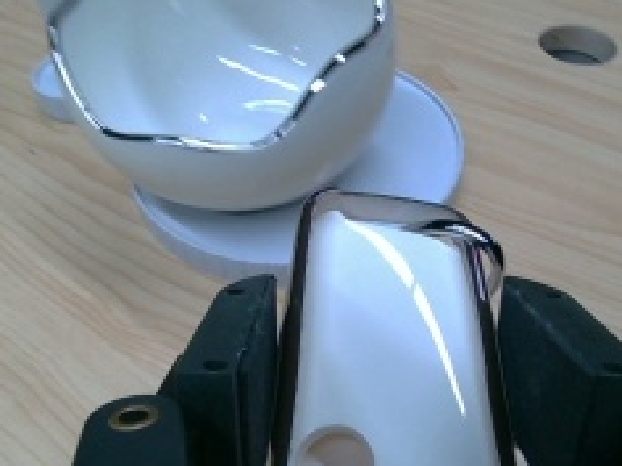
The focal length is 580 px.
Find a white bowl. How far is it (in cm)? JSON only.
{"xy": [227, 80], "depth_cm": 28.1}
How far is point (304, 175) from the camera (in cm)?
22.3
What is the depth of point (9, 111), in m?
0.33
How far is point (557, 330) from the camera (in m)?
0.08
